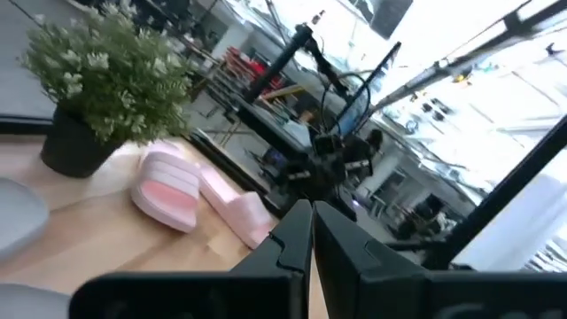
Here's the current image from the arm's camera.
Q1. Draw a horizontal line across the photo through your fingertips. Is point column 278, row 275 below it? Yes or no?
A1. Yes.

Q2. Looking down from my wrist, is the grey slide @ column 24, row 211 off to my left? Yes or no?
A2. Yes.

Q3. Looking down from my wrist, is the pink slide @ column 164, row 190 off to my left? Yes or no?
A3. Yes.

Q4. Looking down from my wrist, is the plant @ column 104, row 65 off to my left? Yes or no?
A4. Yes.

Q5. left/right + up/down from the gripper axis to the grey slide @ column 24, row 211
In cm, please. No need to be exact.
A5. Left 25 cm, down 8 cm.

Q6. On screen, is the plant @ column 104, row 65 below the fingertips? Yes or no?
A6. No.

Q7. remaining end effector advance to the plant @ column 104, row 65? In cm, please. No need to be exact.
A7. 22 cm.

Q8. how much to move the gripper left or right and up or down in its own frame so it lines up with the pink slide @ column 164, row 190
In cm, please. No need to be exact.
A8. Left 19 cm, down 13 cm.

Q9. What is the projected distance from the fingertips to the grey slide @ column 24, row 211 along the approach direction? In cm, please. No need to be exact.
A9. 13 cm.

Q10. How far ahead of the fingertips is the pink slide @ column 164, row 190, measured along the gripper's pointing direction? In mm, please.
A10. 291 mm.

